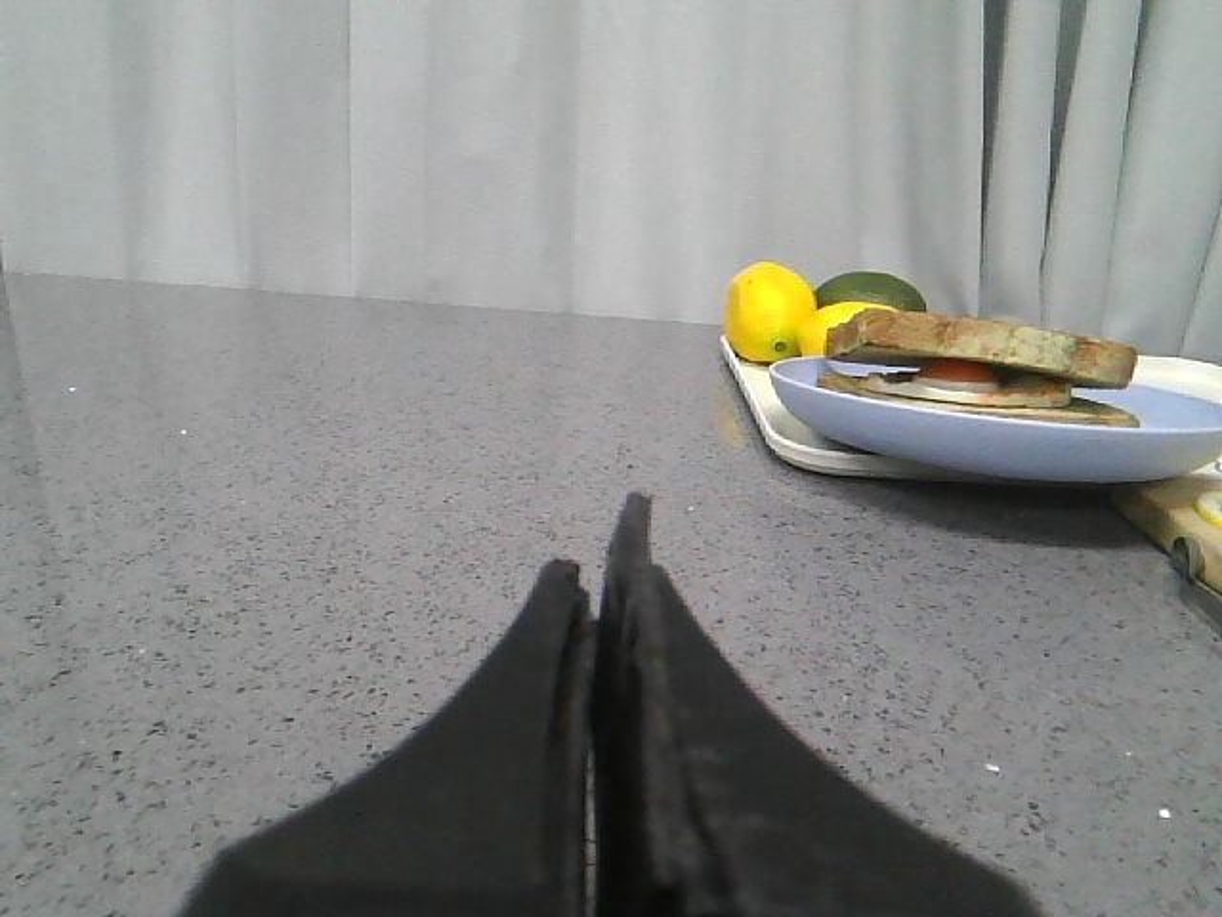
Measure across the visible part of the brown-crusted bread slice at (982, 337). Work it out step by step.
True span: about 2.2 cm
Edges: (980, 363), (985, 317)
Span in pixels = sqrt((985 - 980)^2 + (363 - 317)^2) = 46 px
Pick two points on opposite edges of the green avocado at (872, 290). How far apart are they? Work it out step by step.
True span: about 6.8 cm
Edges: (818, 288), (919, 292)
Span in pixels = sqrt((919 - 818)^2 + (292 - 288)^2) = 101 px
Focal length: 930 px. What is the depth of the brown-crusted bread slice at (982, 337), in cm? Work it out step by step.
Distance from the camera = focal length * true span / span in pixels = 930 * 2.2 / 46 = 44.5 cm
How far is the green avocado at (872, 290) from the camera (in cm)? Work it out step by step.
Distance from the camera = focal length * true span / span in pixels = 930 * 6.8 / 101 = 62.6 cm
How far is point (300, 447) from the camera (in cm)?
46.1
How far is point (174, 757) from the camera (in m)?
0.245
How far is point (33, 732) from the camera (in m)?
0.250
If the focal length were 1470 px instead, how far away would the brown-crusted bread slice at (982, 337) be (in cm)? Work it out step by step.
Distance from the camera = focal length * true span / span in pixels = 1470 * 2.2 / 46 = 70.3 cm
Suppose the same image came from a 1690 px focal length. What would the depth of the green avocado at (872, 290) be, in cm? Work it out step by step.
Distance from the camera = focal length * true span / span in pixels = 1690 * 6.8 / 101 = 113.8 cm
